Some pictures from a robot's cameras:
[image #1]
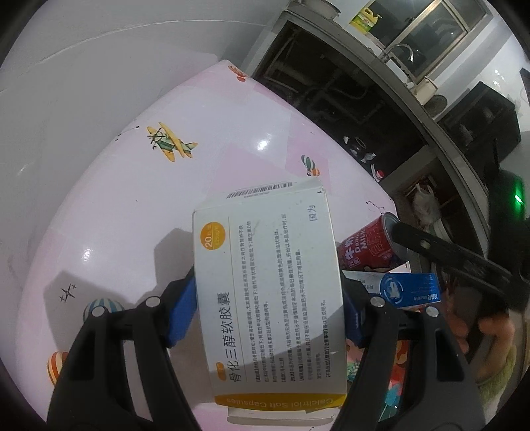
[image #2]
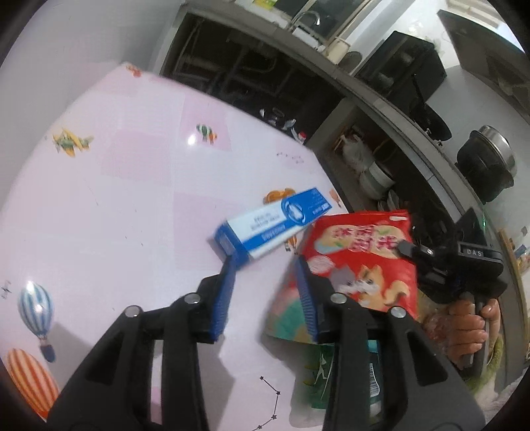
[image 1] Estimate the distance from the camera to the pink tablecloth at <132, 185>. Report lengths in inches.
6.7 inches

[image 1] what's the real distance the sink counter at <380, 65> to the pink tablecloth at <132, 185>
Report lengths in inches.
43.4 inches

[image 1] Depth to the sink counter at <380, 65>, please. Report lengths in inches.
26.8 inches

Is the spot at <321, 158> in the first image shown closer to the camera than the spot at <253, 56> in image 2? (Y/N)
Y

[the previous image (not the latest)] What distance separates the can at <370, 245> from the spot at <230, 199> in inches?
6.7 inches

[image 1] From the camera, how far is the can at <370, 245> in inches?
8.0 inches

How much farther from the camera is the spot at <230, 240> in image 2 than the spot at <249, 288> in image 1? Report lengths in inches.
3.7 inches

